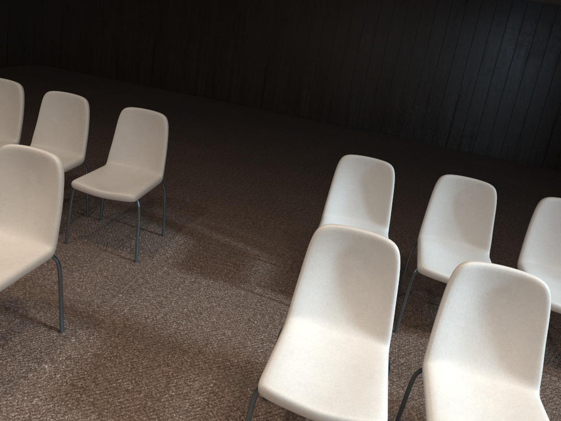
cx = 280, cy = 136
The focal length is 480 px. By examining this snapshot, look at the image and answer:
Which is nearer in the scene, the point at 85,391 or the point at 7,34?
the point at 85,391

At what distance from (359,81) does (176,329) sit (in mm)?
6108

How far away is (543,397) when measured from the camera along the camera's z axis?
2506mm

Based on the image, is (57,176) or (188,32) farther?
(188,32)

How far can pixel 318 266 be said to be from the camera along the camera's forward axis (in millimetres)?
2026

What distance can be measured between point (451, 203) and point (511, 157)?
17.6ft

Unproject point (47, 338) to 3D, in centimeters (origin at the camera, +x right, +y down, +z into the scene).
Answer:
(-114, 99, 235)

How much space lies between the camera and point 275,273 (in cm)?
326

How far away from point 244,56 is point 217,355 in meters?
6.49

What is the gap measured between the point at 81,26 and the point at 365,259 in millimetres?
8471

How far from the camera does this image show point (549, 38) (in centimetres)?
727

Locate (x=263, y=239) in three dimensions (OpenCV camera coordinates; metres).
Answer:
(-0.13, 0.80, 3.72)

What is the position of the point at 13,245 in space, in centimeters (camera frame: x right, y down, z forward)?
(-126, 52, 226)

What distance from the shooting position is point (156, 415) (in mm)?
2022

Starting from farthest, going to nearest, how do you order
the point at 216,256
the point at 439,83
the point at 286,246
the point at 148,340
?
the point at 439,83
the point at 286,246
the point at 216,256
the point at 148,340

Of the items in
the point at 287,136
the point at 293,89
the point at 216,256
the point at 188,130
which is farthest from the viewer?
the point at 293,89

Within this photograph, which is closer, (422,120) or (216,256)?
(216,256)

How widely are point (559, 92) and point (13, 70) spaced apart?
9021 mm

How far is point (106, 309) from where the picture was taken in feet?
8.62

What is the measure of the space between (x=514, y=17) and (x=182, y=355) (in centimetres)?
701

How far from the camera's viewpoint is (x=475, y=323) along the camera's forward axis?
75.3 inches

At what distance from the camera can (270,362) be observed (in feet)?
5.78

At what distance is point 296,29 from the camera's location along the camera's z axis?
8095mm
